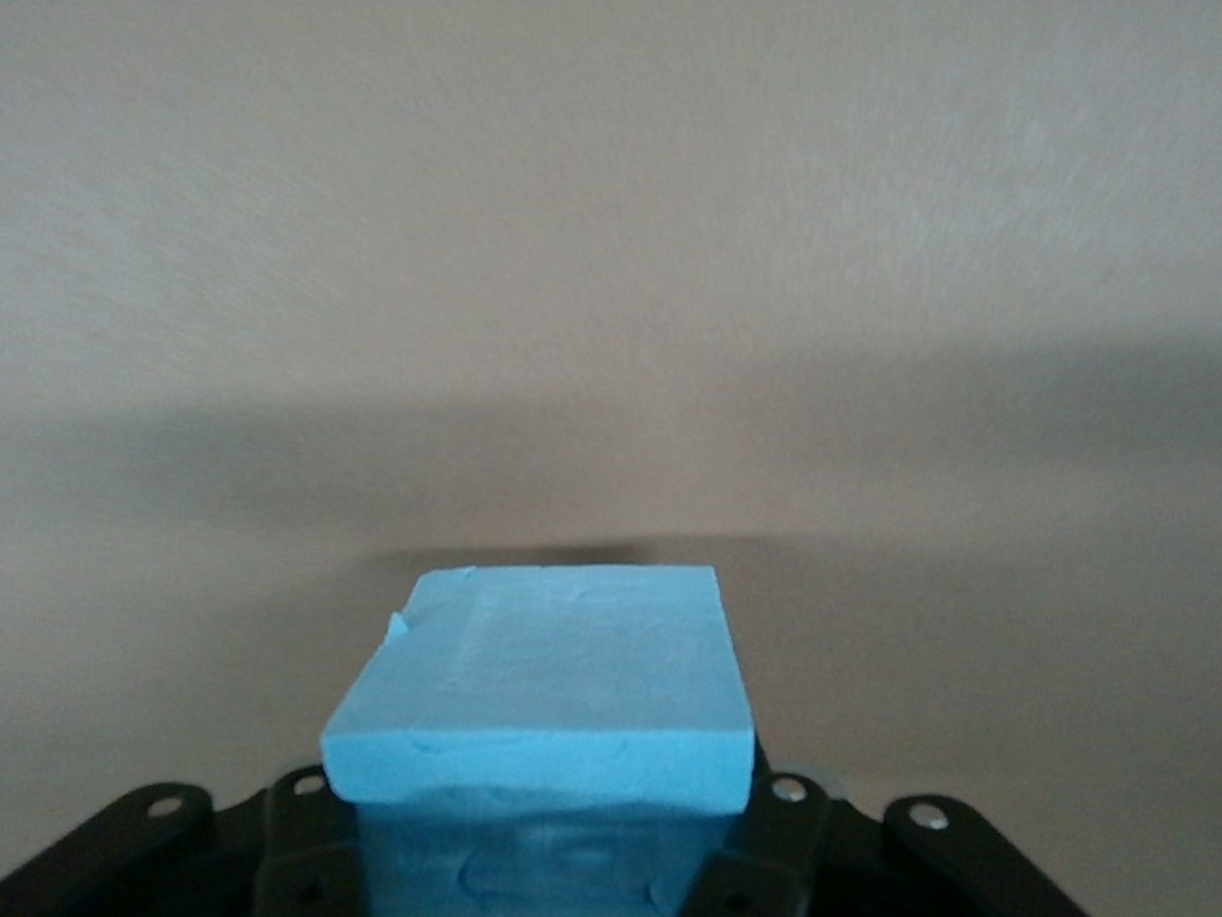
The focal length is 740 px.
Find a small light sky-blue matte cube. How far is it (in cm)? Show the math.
Location: (541, 688)
Endpoints: (352, 689), (743, 689)
Span in the image = 743 - 352 = 391 px
Real span ≈ 6.2 cm
Depth = focal length · real span / span in the image = 740 · 6.2 / 391 = 11.7 cm
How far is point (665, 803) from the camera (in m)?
0.110
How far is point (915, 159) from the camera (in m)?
0.174
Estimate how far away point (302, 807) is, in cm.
10.8
